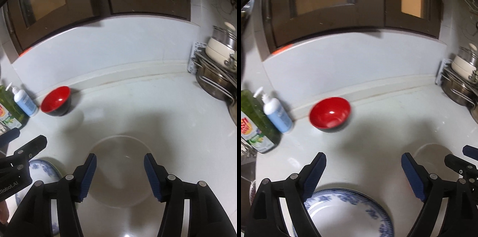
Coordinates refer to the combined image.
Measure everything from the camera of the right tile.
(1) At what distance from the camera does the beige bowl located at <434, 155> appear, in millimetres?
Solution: 223 mm, roughly.
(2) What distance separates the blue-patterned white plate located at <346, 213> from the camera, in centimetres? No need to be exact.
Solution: 17 cm.
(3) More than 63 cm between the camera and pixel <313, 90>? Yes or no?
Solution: No
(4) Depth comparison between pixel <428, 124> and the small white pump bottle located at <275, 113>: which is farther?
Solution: Pixel <428, 124>.
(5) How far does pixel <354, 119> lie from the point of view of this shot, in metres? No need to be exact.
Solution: It's 0.36 m away.
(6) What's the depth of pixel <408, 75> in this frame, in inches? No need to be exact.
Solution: About 17 in from the camera.
